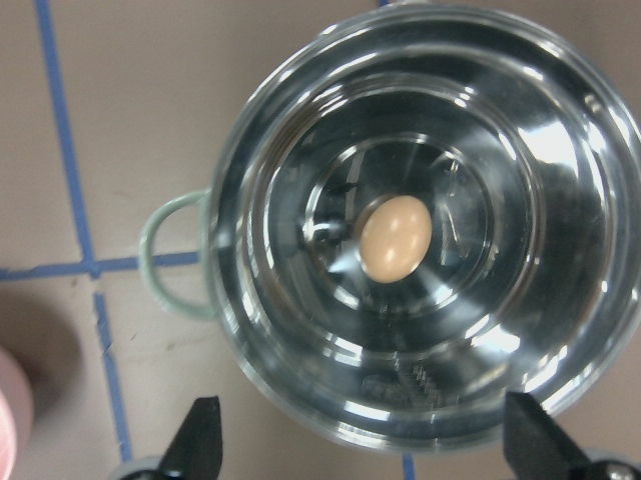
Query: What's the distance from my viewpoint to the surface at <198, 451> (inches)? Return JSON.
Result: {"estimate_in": 4.8}
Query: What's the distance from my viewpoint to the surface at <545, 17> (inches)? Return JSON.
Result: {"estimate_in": 14.0}
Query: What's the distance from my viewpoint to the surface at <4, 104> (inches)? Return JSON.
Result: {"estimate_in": 13.5}
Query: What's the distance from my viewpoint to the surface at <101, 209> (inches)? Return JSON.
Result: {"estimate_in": 14.1}
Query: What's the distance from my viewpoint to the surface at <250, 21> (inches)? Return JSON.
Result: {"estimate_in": 13.5}
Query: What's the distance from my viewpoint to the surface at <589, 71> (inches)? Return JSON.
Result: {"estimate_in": 9.1}
